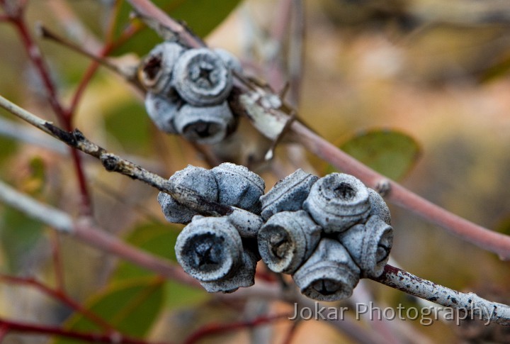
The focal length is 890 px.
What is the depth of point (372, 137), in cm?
22.0
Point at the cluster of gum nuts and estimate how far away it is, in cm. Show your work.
Pixel: (281, 231)
Endpoints: (166, 218), (392, 240)
Size in pixels = √((392 - 166)² + (240 - 218)²) = 227 px
Physical size ≈ 3.6 cm
Depth = focal length · physical size / size in pixels = 890 · 3.6 / 227 = 14.1 cm
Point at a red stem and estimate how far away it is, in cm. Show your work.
Pixel: (54, 103)
Endpoints: (3, 3), (91, 212)
Size in pixels = √((91 - 3)² + (212 - 3)²) = 227 px
Physical size ≈ 5.7 cm
Depth = focal length · physical size / size in pixels = 890 · 5.7 / 227 = 22.3 cm
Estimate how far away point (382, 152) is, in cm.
22.1
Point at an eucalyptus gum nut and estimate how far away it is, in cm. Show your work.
Pixel: (210, 248)
Endpoints: (177, 240), (244, 258)
Size in pixels = √((244 - 177)² + (258 - 240)²) = 69 px
Physical size ≈ 1.1 cm
Depth = focal length · physical size / size in pixels = 890 · 1.1 / 69 = 14.2 cm
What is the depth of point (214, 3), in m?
0.225
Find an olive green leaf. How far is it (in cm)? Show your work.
Pixel: (384, 152)
Endpoints: (341, 145), (417, 159)
Size in pixels = √((417 - 341)² + (159 - 145)²) = 77 px
Physical size ≈ 1.9 cm
Depth = focal length · physical size / size in pixels = 890 · 1.9 / 77 = 22.0 cm
